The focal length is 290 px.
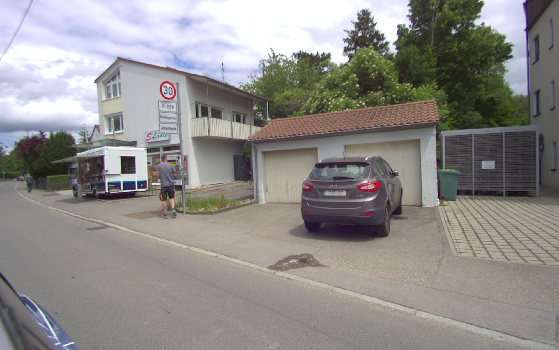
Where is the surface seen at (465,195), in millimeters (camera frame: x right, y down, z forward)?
(7452, 822, 11402)

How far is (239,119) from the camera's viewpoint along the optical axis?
27087 mm

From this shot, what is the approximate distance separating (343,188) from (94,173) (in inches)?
687

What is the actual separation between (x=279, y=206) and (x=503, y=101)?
27.6 m

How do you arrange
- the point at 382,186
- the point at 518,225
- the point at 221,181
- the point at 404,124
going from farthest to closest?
the point at 221,181 > the point at 404,124 > the point at 518,225 > the point at 382,186

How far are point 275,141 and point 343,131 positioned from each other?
275 cm

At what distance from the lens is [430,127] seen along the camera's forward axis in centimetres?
876

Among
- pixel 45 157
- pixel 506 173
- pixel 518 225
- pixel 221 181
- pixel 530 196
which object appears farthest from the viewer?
pixel 45 157

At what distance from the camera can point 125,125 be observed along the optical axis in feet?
74.3

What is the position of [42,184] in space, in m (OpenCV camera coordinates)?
(-24.53, 1.10, 30.62)

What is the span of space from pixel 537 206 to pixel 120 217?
43.4ft

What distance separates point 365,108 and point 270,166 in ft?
14.5

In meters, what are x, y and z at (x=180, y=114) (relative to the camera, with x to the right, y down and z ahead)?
(-3.07, -1.87, 9.41)

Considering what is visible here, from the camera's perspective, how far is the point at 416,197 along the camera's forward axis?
365 inches

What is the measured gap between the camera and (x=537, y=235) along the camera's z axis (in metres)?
5.32

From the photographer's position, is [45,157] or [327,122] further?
[45,157]

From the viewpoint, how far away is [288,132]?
36.3 feet

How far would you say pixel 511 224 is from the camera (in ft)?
20.7

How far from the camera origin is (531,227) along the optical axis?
5.96 m

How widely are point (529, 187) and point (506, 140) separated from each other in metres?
2.39

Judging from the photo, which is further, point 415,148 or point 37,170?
point 37,170

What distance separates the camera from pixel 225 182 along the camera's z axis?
22911mm
